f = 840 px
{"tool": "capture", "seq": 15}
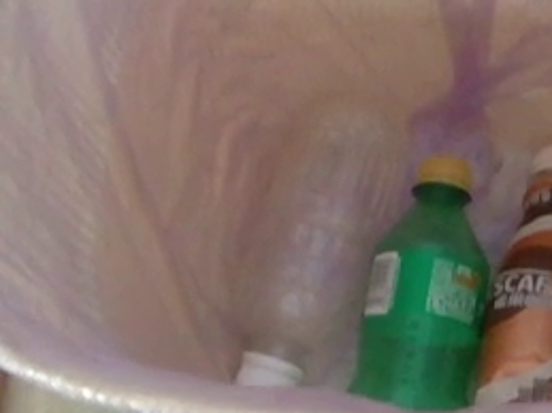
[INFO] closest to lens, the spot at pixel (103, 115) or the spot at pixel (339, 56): the spot at pixel (103, 115)
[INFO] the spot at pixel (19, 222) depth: 234 mm
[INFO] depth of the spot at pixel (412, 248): 402 mm
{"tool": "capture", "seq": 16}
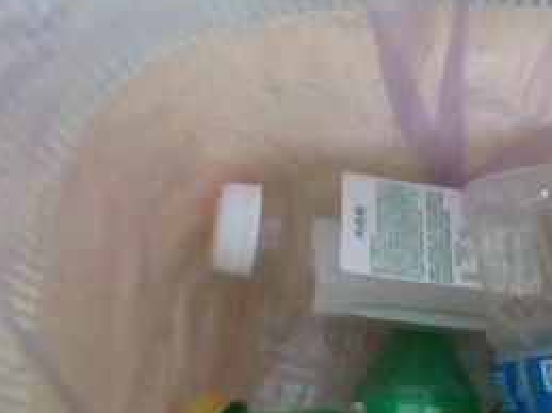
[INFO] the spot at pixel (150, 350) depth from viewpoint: 350 mm
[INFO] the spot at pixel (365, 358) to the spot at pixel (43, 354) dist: 173 mm
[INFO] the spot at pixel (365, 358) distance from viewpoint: 401 mm
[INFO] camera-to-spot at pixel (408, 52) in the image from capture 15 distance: 422 mm
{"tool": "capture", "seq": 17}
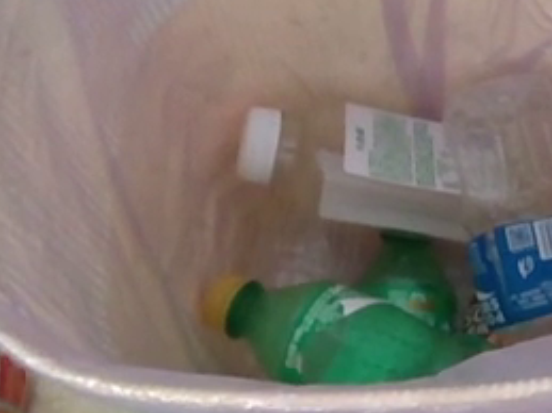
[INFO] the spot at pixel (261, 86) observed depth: 459 mm
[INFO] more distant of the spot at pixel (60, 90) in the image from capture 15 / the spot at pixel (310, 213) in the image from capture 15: the spot at pixel (310, 213) in the image from capture 15
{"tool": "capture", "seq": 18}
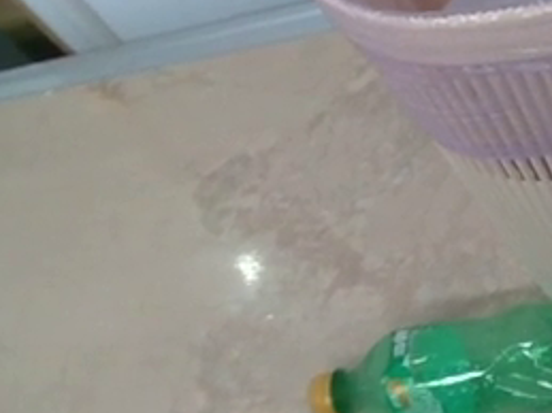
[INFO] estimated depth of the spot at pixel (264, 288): 607 mm
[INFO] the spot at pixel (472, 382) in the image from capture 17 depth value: 189 mm
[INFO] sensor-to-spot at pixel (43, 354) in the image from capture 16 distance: 275 mm
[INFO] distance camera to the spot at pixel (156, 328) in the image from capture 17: 375 mm
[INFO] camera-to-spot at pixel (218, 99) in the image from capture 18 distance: 735 mm
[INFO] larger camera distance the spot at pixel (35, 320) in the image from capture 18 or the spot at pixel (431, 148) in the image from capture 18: the spot at pixel (35, 320) in the image from capture 18
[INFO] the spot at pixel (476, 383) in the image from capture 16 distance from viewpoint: 387 mm
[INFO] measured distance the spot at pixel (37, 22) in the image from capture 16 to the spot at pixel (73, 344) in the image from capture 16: 106 mm
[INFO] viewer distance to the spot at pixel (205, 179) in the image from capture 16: 371 mm
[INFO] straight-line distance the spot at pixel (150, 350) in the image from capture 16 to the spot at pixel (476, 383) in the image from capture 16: 152 mm
